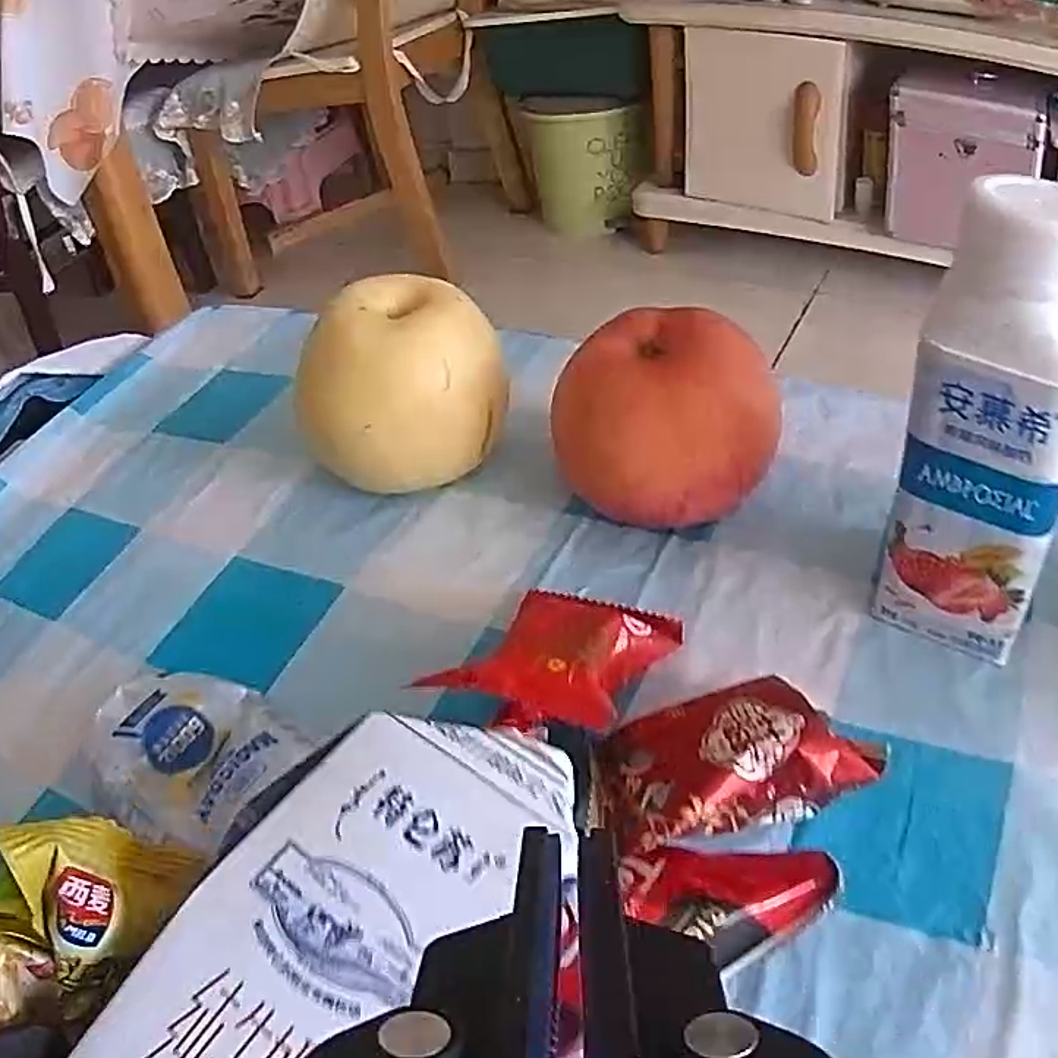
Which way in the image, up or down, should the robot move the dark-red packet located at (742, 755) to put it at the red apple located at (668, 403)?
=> up
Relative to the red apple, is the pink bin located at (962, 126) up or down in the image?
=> up
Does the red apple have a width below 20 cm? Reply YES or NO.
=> YES.
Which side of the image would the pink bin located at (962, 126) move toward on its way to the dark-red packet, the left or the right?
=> left
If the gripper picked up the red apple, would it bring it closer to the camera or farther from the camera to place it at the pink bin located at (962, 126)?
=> farther
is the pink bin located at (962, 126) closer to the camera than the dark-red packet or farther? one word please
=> farther
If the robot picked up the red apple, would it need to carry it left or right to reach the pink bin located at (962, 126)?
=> right
